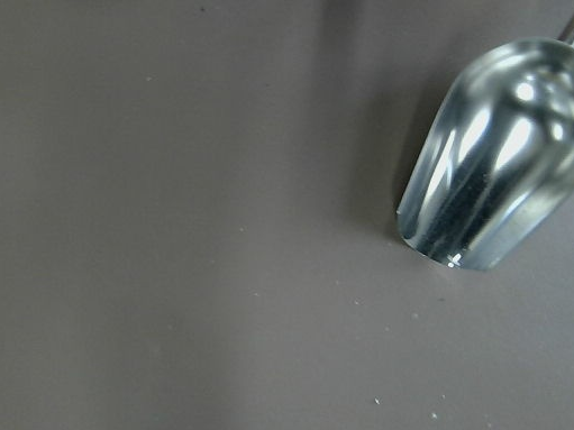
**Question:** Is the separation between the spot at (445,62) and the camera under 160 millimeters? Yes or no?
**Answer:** No.

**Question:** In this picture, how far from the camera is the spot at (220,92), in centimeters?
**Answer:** ~33.8 centimeters.

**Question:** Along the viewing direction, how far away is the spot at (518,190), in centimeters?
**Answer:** ~32.6 centimeters.

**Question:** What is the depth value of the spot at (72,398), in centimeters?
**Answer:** ~34.5 centimeters.

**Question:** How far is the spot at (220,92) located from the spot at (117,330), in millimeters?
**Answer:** ~172 millimeters.

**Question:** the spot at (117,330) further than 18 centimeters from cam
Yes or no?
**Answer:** Yes.

